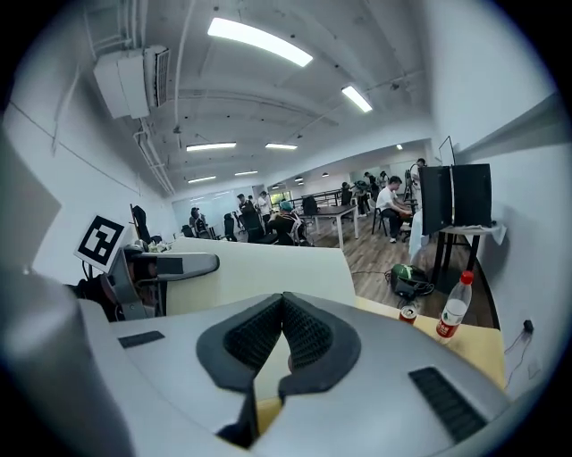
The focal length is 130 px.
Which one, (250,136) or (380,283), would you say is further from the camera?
(250,136)

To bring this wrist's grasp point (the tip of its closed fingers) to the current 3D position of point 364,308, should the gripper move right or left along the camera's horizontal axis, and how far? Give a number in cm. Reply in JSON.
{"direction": "right", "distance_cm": 32.1}

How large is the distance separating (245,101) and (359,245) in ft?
13.230

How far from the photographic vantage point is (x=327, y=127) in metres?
3.988

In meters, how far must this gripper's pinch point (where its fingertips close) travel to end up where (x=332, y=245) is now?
2.906

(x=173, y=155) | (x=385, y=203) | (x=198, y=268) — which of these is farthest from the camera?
(x=173, y=155)

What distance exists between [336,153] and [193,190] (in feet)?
19.021

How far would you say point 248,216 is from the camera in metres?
2.703

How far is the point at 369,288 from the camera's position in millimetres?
1323

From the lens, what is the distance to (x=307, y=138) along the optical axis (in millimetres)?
4716

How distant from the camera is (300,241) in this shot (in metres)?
2.306

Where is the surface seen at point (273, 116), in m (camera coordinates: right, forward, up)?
(-0.314, 3.241, 3.093)

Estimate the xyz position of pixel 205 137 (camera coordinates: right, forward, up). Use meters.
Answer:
(-2.405, 3.351, 2.649)

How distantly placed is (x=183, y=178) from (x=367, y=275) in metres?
6.773

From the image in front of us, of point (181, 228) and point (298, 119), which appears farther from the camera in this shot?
point (181, 228)

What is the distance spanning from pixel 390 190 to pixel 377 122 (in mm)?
2446

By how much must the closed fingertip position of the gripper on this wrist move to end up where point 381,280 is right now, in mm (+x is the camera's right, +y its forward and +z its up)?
(1198, 1270, -637)

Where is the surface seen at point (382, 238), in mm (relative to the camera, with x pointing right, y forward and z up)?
(2028, 2401, -292)

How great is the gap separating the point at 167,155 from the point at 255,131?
3084mm

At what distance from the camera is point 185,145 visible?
328.4 cm

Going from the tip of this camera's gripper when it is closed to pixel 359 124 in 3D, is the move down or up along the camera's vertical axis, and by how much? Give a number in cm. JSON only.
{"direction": "up", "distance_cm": 318.1}

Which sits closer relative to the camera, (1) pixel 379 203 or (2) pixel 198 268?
(2) pixel 198 268

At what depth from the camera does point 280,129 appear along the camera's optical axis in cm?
408.8

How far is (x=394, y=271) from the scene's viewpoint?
1.177m

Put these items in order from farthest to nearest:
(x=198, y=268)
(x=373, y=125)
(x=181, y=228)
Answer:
(x=181, y=228) → (x=373, y=125) → (x=198, y=268)

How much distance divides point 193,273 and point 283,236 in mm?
2206

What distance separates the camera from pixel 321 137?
4.446 meters
